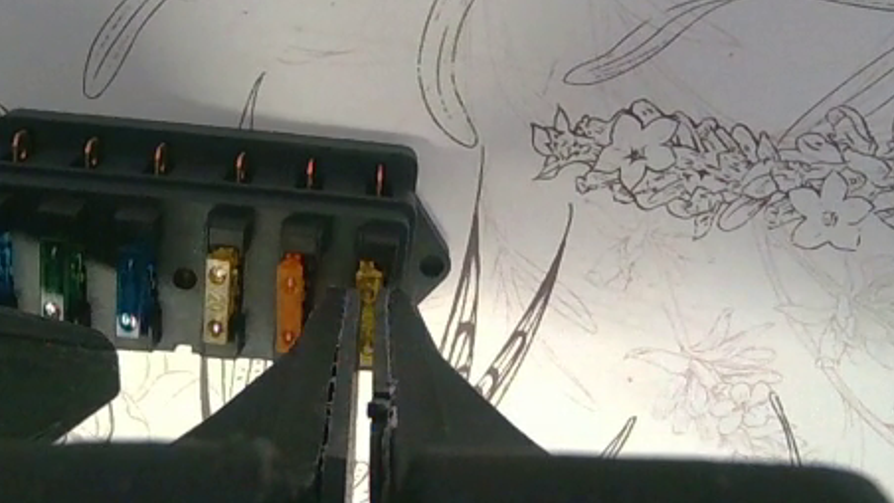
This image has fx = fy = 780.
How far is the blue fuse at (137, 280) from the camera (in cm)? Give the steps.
Actual size: about 2.0 cm
Edge pixels: (137, 244), (137, 339)
Size in the image = 339 - 244 = 95 px
Depth = focal length * actual size / size in the image = 780 * 2.0 / 95 = 16.4 cm
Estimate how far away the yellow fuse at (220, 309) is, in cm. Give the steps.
Actual size: about 2.0 cm
Edge pixels: (219, 344), (224, 249)
Size in the image = sqrt((224 - 219)^2 + (344 - 249)^2) = 95 px
Depth = focal length * actual size / size in the image = 780 * 2.0 / 95 = 16.4 cm
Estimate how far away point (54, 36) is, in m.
0.172
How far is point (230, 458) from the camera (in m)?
0.038
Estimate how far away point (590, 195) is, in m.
0.185
